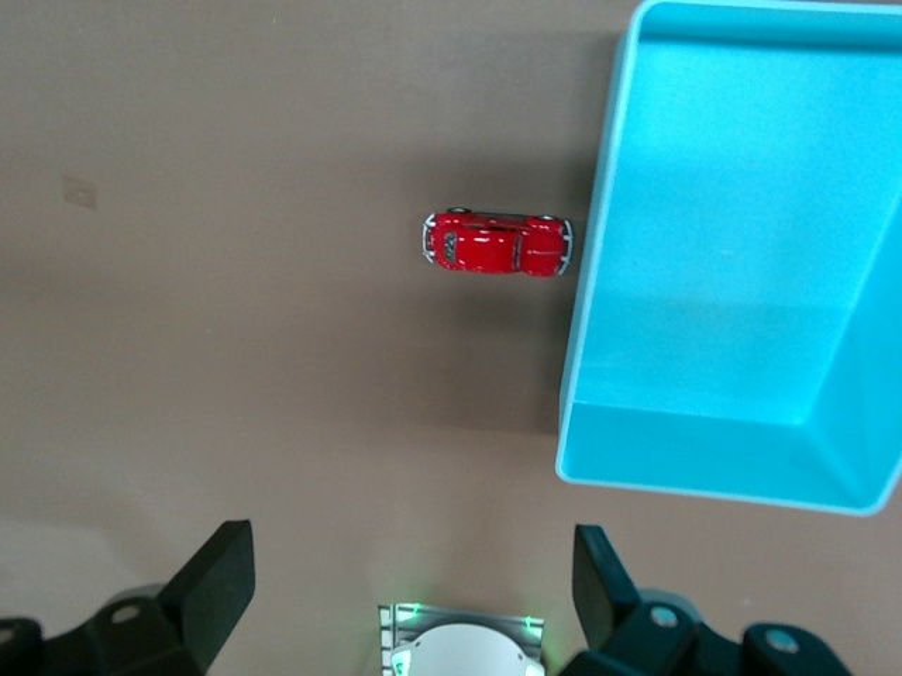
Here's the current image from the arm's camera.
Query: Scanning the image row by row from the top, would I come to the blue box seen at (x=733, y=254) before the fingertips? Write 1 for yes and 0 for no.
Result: 1.
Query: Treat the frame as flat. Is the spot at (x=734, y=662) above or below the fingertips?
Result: Below.
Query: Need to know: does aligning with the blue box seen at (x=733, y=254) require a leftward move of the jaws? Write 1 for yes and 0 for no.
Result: 0
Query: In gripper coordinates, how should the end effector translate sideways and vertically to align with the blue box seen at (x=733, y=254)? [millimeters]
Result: 235 mm right, 96 mm up.
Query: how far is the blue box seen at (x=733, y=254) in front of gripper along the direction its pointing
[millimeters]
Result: 278 mm forward.
